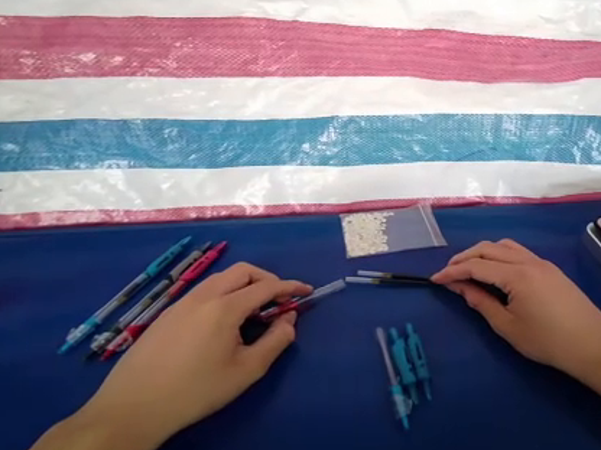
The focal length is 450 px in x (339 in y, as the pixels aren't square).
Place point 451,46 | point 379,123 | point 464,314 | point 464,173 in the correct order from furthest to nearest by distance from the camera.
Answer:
point 464,173, point 379,123, point 464,314, point 451,46

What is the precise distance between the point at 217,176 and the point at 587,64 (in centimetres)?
40.4

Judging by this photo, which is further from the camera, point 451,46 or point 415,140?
point 415,140

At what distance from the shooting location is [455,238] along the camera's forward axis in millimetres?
463

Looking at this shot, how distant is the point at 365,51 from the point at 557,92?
20.1 centimetres

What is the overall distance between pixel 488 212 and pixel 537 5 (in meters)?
0.295

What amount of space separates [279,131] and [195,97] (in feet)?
0.287

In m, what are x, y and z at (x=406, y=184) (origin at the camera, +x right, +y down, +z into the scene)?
(0.116, -0.055, 0.498)

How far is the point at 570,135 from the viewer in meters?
0.420

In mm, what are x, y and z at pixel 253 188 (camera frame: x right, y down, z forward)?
(-50, -53, 516)

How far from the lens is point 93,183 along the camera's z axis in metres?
0.525

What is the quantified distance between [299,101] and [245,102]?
0.050 metres

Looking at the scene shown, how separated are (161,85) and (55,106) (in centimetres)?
10.2

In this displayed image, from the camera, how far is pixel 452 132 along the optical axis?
44.1 cm

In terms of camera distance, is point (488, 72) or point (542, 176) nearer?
point (488, 72)

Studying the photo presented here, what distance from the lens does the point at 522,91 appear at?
1.273ft

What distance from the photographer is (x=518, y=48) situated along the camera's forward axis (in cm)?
31.6

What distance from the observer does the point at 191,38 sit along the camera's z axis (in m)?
0.374

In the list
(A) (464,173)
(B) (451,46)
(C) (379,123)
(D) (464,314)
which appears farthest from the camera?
(A) (464,173)

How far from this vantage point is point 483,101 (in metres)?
0.404

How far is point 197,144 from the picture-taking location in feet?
1.571

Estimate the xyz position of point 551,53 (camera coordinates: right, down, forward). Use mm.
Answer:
(207, -185, 318)

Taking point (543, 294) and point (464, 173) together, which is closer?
point (543, 294)
